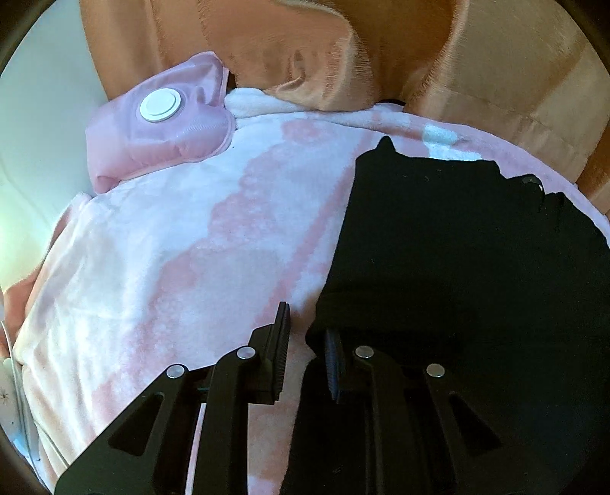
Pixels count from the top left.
How far does the white round cap at x=160, y=105 sit from the spot at pixel x=358, y=88 in inches? -> 8.5 in
How far does the spot at pixel x=469, y=158 sit from the spot at pixel x=495, y=202 in inches? -> 3.3 in
How far does the spot at pixel x=149, y=276 sit from the spot at pixel x=144, y=364 in inches? -> 2.5 in
How far does the spot at pixel x=300, y=378 sit from the spot at pixel x=335, y=416 in inches? -> 1.0 in
The spot at pixel x=358, y=88 and the spot at pixel x=149, y=276: which is further from the camera? -> the spot at pixel x=358, y=88
Could you estimate how much farther the spot at pixel x=495, y=202 is from the camera than the spot at pixel x=144, y=364 in inches? -> 1.4 in
distance camera the spot at pixel x=335, y=416
Report lengths in inches. -> 3.6 in
Can you tell if the spot at pixel x=300, y=378 is closer to the camera than the white round cap at x=160, y=105? -> yes
